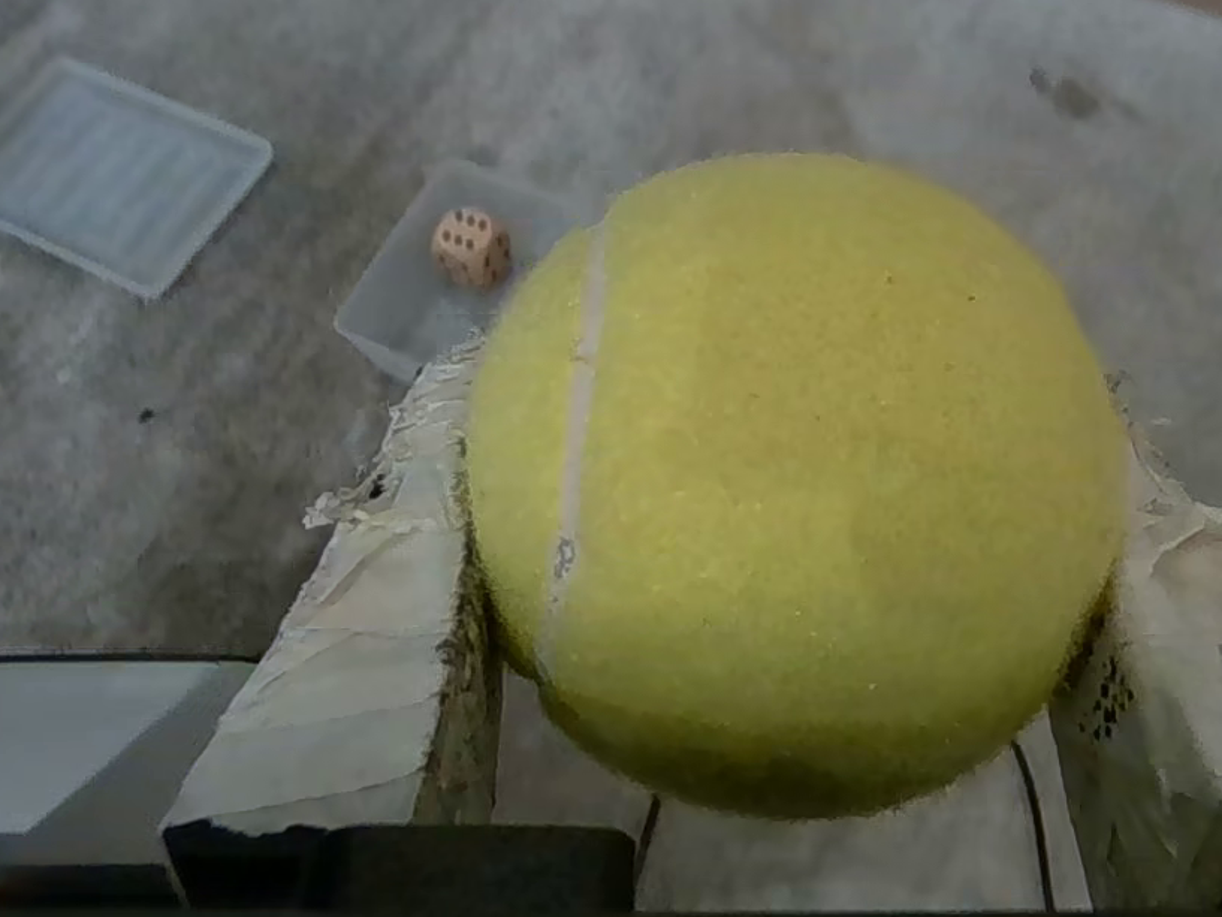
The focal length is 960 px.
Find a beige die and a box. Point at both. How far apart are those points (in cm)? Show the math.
Beige die: at (470, 247), depth ≈ 78.0 cm
Box: at (388, 311), depth ≈ 81.6 cm
Offset in the image plane ≈ 9.1 cm
Depth offset = 81.6 − 78.0 = 3.6 cm
Total distance = √(offset in the image plane² + depth offset²) = √(9.1² + 3.6²) = 9.8 cm
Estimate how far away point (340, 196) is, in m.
0.870
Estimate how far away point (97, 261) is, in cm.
85.1
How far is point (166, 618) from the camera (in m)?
0.720
